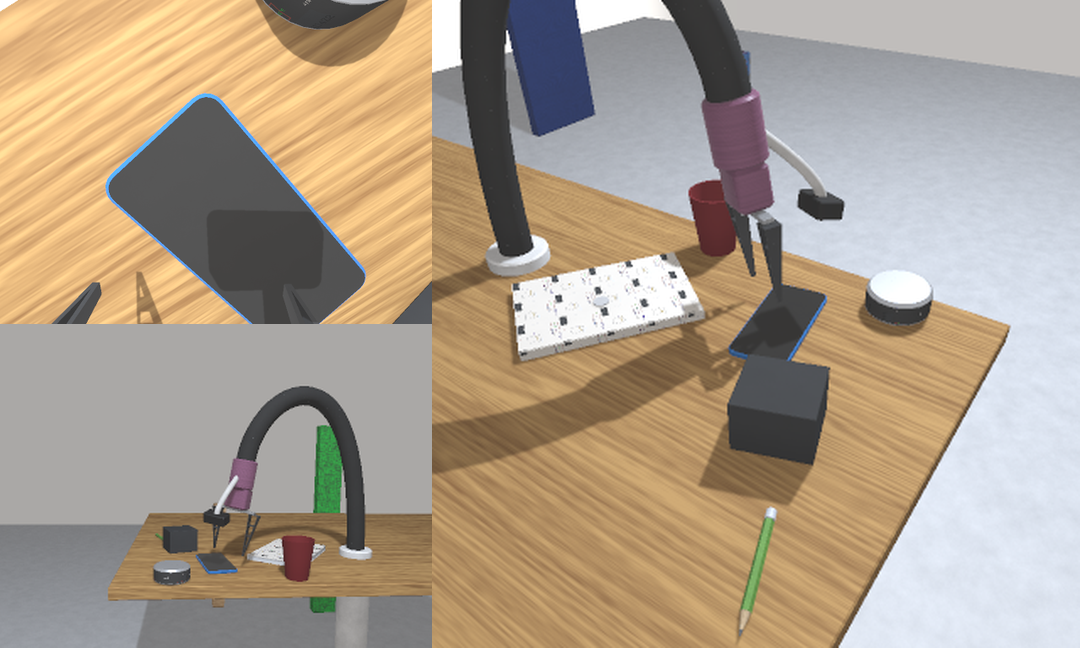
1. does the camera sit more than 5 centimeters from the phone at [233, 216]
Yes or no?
yes
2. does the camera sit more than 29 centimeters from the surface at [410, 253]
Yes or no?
no
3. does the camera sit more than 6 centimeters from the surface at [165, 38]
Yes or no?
yes
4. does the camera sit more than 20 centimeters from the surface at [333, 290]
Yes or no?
no
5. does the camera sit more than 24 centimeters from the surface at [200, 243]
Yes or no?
no
